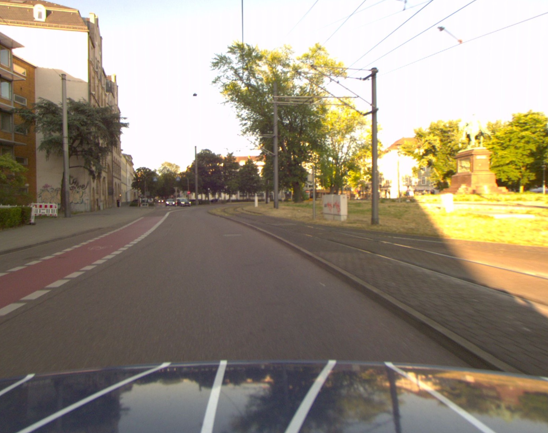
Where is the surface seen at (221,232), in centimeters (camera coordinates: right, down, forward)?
(-260, 73, 1486)

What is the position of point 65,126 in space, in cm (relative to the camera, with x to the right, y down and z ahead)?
(-1639, -701, 2244)

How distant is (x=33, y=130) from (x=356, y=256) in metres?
36.1

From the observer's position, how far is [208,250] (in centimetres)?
996

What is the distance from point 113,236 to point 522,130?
6846cm

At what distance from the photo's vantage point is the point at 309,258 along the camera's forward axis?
8.14m

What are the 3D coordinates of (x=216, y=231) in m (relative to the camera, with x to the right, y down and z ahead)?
(-2.93, 0.71, 15.23)

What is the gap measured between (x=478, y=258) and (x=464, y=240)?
2818 millimetres

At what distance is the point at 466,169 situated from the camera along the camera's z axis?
46316 mm

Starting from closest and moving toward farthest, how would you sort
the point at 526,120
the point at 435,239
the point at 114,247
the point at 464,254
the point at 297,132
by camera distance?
the point at 464,254
the point at 114,247
the point at 435,239
the point at 297,132
the point at 526,120

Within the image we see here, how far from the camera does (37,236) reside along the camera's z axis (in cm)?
1269

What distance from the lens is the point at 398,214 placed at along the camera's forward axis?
820 inches

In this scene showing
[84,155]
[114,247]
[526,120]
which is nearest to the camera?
[114,247]

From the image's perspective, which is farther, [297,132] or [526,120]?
[526,120]

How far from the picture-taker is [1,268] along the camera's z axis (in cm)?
761

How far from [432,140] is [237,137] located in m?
58.1

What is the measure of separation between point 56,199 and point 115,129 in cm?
1094

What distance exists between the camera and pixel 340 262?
784 centimetres

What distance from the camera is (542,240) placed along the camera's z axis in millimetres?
11238

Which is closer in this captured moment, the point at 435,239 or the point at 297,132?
the point at 435,239

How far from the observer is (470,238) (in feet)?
38.8

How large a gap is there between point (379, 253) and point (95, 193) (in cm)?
3556

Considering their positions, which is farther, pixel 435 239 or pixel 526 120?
pixel 526 120
